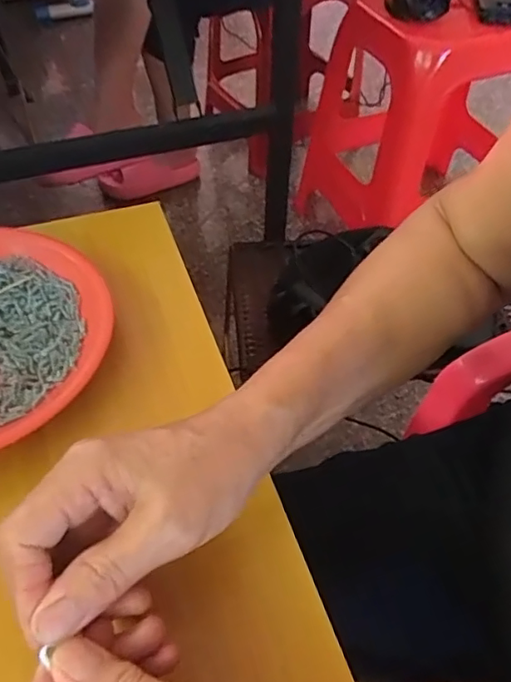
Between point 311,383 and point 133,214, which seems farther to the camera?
point 133,214

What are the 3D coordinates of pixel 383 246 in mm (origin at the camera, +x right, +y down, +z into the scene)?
(83, -60, 368)

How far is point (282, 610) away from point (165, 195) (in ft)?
3.997

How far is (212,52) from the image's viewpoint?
1384mm

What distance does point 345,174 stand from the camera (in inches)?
51.08

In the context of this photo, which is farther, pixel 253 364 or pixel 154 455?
pixel 253 364

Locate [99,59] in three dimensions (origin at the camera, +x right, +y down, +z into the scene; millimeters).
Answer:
(-294, -528, 1103)

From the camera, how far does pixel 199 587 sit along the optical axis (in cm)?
29.3

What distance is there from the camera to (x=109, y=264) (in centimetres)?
44.7

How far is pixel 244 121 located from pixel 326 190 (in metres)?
0.657

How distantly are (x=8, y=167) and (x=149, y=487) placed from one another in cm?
52.8

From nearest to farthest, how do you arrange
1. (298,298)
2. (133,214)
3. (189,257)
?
(133,214) < (298,298) < (189,257)

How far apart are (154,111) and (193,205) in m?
0.491

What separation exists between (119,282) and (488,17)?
0.801m

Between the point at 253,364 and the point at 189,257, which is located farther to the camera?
the point at 189,257

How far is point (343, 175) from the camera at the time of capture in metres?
1.299

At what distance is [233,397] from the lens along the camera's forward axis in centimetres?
28.2

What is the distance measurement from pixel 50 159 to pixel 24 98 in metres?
1.159

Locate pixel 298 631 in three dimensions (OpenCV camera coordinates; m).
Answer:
(0.022, 0.147, 0.280)

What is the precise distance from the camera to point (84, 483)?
23.6 cm

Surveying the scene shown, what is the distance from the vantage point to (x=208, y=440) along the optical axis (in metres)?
0.249

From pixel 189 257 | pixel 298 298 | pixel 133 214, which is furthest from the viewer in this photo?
pixel 189 257

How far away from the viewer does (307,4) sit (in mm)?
1121
